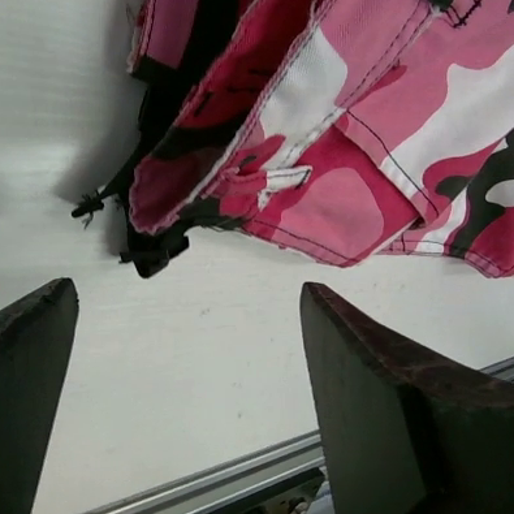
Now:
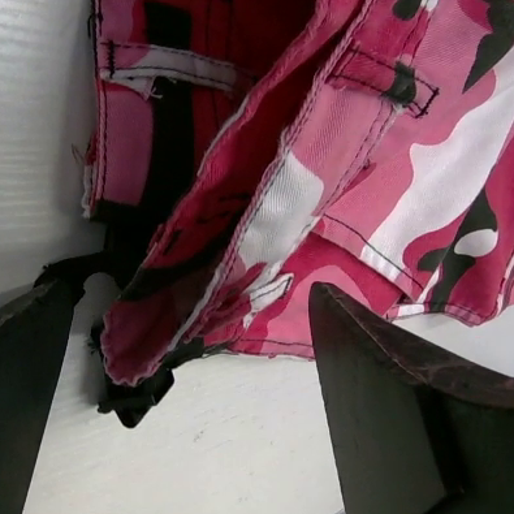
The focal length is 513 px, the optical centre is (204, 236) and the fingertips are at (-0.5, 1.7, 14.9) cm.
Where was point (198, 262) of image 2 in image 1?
[224, 132]
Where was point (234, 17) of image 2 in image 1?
out of view
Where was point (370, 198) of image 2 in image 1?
[397, 107]
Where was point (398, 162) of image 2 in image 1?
[432, 76]
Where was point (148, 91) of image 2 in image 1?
out of view
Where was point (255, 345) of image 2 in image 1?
[267, 230]
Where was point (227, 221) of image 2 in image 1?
[257, 95]
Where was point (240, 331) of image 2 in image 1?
[254, 209]
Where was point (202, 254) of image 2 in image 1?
[228, 124]
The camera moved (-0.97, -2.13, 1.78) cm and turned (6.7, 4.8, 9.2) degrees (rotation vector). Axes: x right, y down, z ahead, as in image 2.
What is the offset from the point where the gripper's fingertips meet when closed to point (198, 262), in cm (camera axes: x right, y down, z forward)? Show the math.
Match in image 1: (224, 132)
Lens distortion: small
Without the rotation = (224, 132) rotated by (-6.7, -4.8, -9.2) degrees = (169, 195)
Parallax in y = 195 - 262 = -67 px
Pixels from centre = 195 - 236 = -41 px
Depth = (focal length · move down - pixels from centre · move ahead) / parallax = (513 · (-2.13) - (-41) · 1.78) / (-67) = (-1092.69 - (-72.98)) / (-67) = -1019.71 / (-67) = 15.2 cm
Right of the camera = (x - centre x) · depth / focal length = (198 - 204) · 15.2 / 513 = -0.2 cm
Down from the camera = (y - centre y) · depth / focal length = (262 - 236) · 15.2 / 513 = 0.8 cm
Offset = (right, down, depth) - fingertips = (-0.2, 0.8, 15.2) - (-0.5, 1.7, 14.9) = (0.3, -0.9, 0.3) cm
Is that point where the fingertips would close? maybe
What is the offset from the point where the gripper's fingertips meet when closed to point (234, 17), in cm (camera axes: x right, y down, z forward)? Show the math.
Match in image 1: out of view, so can't triangulate
Depth by eye ≈ 14.9 cm
Right of the camera = (x - centre x) · depth / focal length = (234 - 204) · 14.9 / 513 = 0.9 cm
Down from the camera = (y - centre y) · depth / focal length = (17 - 236) · 14.9 / 513 = -6.4 cm
Offset = (right, down, depth) - fingertips = (0.9, -6.4, 14.9) - (-0.5, 1.7, 14.9) = (1.4, -8.1, 0.0) cm
Is that point where the fingertips would close? no
